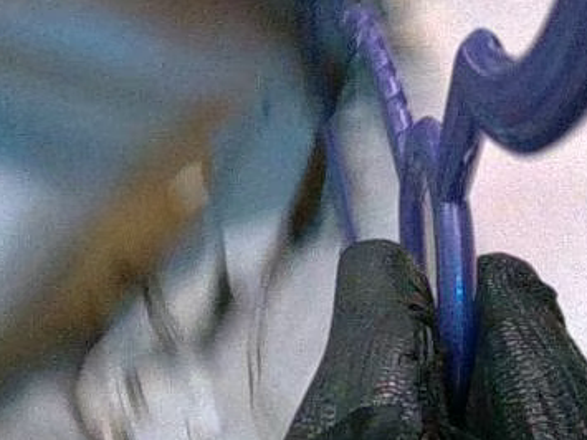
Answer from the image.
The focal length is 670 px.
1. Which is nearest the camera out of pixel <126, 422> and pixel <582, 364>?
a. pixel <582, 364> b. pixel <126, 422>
a
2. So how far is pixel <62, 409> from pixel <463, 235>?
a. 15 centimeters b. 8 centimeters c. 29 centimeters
c
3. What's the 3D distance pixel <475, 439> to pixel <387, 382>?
1 centimeter
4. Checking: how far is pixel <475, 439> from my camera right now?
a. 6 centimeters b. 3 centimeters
a
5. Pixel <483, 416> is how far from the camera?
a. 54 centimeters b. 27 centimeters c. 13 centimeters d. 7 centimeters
d
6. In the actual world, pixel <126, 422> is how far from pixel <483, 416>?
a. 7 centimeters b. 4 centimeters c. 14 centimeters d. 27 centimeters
d
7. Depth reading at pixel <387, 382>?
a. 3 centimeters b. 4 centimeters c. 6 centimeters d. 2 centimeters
c
